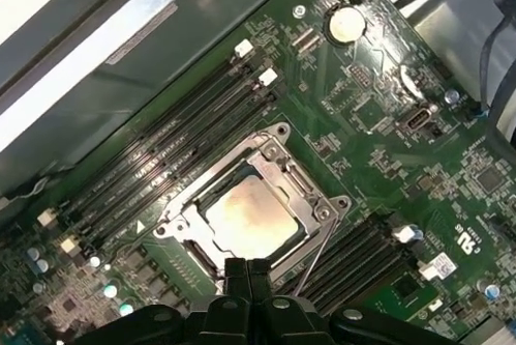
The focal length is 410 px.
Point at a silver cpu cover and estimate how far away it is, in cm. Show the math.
Location: (254, 206)
Endpoints: (211, 167), (295, 265)
Size in pixels = sqrt((295 - 211)^2 + (265 - 167)^2) = 129 px
Actual size: about 7.6 cm
Depth = focal length * actual size / size in pixels = 410 * 7.6 / 129 = 24.2 cm
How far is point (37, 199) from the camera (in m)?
0.248
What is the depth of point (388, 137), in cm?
23.8
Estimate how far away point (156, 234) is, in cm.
24.6
